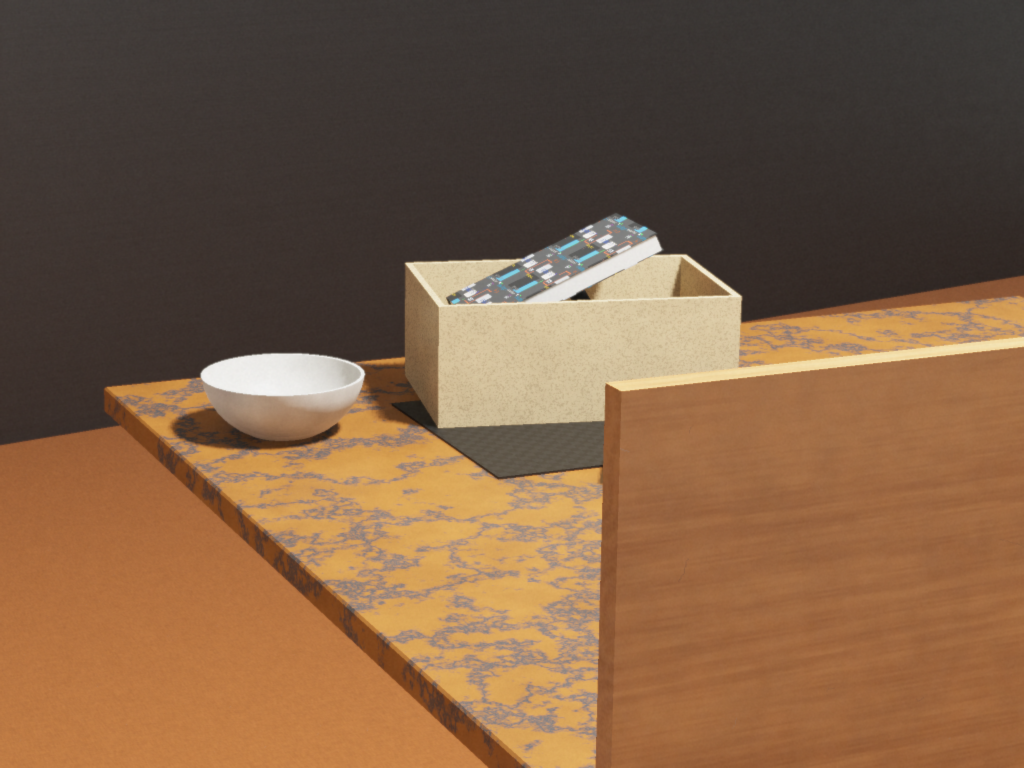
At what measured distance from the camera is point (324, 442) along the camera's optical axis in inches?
87.40

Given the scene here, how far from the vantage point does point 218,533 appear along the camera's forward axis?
4.63m

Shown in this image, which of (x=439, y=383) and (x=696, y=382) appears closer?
(x=696, y=382)

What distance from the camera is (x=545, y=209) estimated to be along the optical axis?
19.492ft

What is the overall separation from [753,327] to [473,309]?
54.9cm

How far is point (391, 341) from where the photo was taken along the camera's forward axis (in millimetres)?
5752

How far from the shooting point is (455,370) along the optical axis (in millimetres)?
2253

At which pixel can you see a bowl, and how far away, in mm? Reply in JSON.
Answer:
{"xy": [282, 380], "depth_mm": 2311}

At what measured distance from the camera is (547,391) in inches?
89.67

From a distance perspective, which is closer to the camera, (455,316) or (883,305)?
(455,316)

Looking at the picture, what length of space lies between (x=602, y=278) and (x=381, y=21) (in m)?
3.35

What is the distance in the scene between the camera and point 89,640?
160.23 inches

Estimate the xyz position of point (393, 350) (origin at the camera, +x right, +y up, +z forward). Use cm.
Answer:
(-29.1, 8.2, 576.2)

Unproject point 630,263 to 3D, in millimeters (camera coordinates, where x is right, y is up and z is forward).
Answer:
(116, 118, 2301)

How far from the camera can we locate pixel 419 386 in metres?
2.36

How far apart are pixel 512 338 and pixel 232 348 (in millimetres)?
3300

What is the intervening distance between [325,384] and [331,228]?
3.31 meters

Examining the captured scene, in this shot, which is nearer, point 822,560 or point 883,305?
point 822,560
